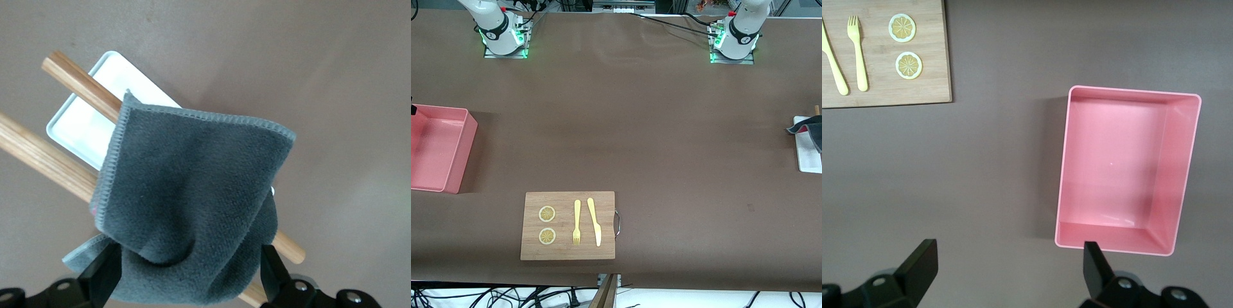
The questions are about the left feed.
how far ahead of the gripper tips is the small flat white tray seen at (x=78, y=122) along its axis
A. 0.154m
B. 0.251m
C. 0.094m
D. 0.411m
C
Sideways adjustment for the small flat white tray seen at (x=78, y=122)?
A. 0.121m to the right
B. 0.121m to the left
B
